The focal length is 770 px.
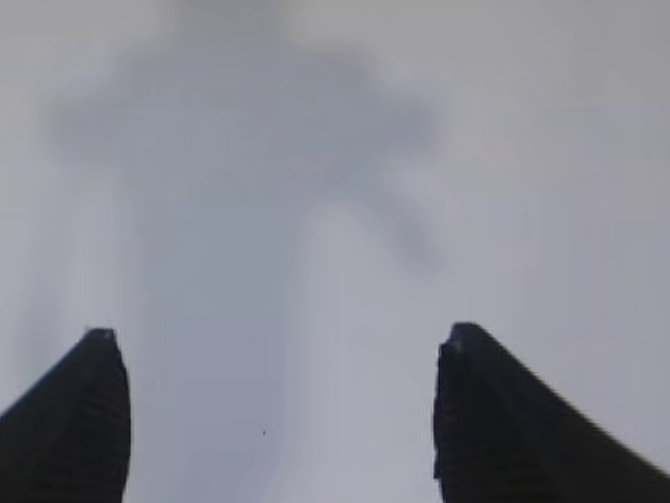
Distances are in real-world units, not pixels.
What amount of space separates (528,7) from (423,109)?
66 mm

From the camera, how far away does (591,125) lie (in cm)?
34.6

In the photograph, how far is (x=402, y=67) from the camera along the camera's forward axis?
0.348 m

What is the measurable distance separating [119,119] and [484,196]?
0.557ft

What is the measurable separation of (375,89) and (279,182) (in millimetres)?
61

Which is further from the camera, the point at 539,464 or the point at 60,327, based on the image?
the point at 60,327

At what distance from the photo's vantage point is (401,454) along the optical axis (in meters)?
0.344

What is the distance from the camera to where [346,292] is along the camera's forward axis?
346mm

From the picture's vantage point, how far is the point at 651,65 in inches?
13.65

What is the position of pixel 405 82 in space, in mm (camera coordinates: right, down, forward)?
(32, -76, 348)

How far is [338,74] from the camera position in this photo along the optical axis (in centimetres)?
34.8

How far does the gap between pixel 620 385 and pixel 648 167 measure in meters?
0.094

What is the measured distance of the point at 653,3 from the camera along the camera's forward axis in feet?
1.140

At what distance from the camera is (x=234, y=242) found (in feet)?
1.138

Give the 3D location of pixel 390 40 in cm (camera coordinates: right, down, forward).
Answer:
(2.5, -9.6, 34.9)

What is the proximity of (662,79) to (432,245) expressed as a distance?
4.88 inches

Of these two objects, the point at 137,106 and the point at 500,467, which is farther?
the point at 137,106

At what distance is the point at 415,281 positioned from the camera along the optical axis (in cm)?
34.6

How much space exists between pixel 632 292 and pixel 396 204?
4.19 inches

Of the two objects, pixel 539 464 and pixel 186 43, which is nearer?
pixel 539 464

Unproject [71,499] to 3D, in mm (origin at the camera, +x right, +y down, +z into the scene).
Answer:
(-31, 29, 92)
